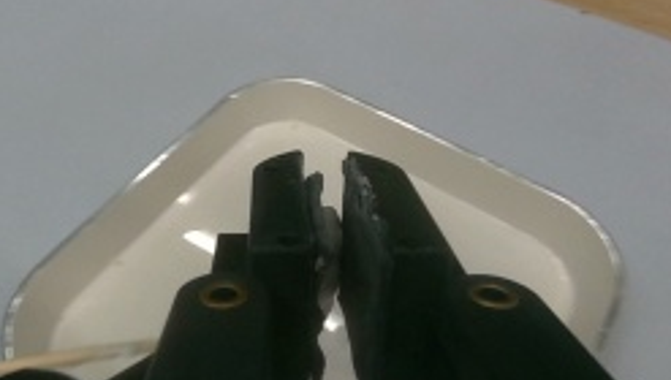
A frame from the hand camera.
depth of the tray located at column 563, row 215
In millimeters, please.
205
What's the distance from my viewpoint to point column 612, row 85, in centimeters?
26.7
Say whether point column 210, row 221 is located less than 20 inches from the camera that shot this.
Yep.
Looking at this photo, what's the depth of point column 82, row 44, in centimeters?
27.8
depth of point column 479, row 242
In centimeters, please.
21.3
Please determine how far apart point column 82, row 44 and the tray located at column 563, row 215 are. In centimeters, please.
22.7
